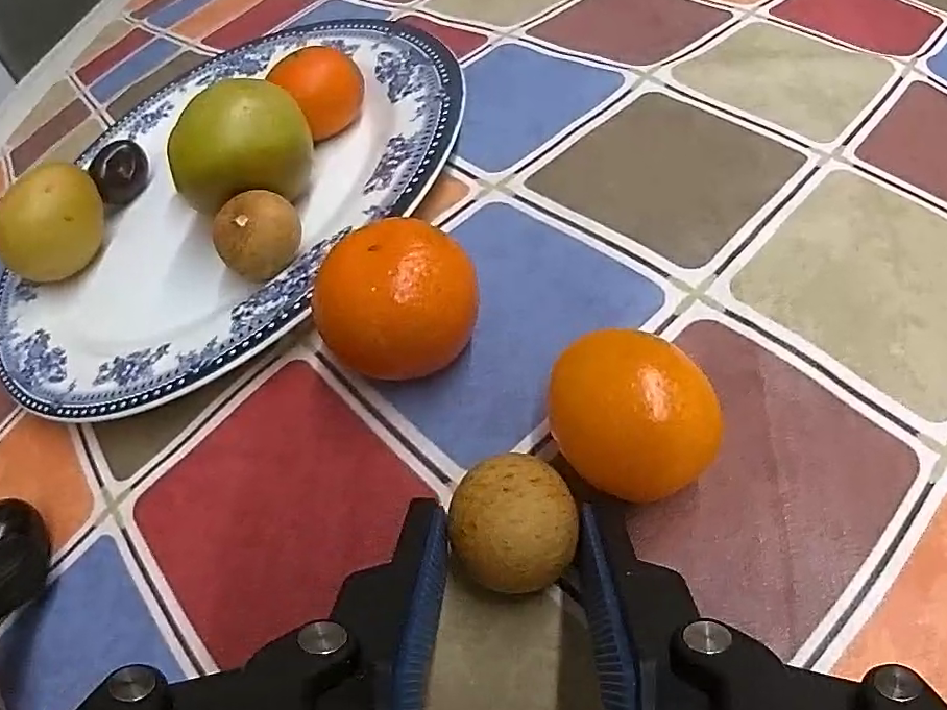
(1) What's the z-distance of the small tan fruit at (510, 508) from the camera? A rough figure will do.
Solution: 11 centimetres.
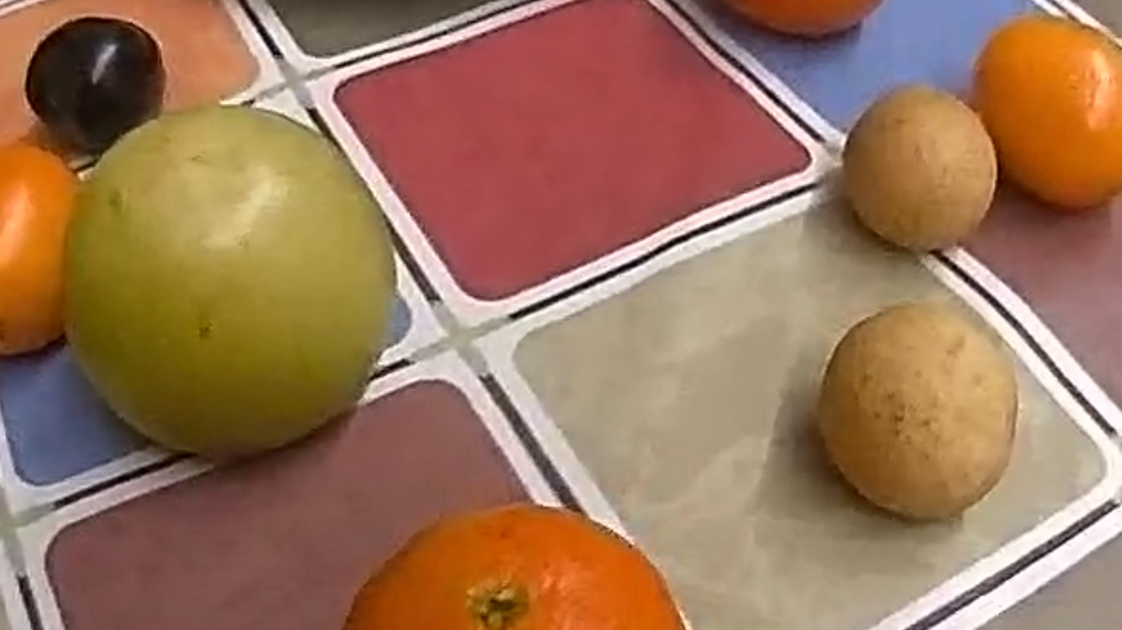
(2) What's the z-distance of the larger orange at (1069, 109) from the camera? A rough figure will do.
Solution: 18 centimetres.
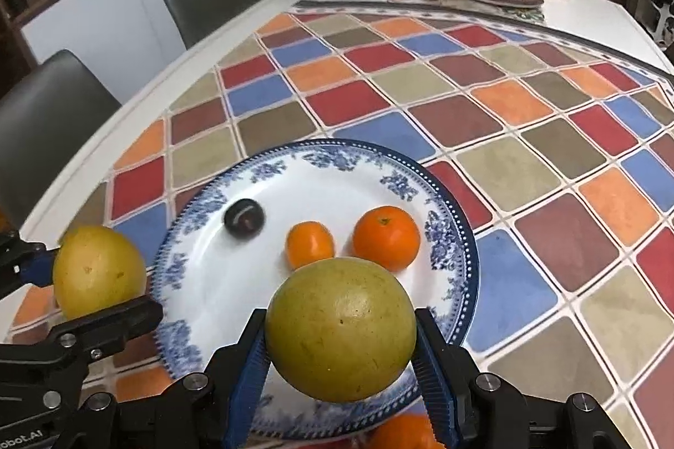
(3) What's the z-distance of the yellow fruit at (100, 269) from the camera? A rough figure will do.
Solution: 12 centimetres.
